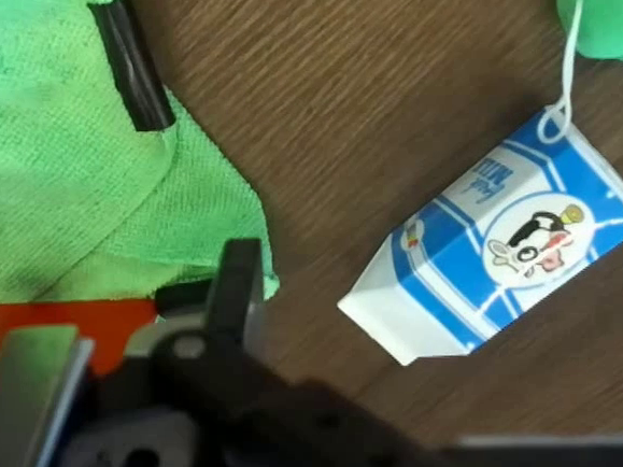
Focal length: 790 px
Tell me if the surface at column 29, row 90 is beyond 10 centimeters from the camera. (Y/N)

Y.

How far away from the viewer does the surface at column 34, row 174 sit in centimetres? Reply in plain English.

29.1 centimeters or so.

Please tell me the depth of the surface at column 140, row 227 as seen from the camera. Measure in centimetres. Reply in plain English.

That's 31.0 centimeters.

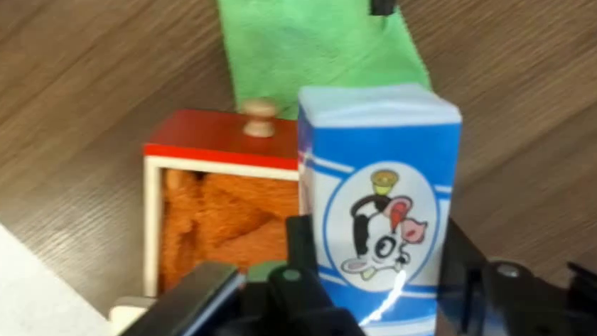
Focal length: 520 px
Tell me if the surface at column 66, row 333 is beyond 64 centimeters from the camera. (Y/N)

Y.

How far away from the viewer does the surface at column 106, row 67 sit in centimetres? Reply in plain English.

35.1 centimeters or so.

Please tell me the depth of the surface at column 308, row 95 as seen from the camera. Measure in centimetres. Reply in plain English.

That's 16.1 centimeters.

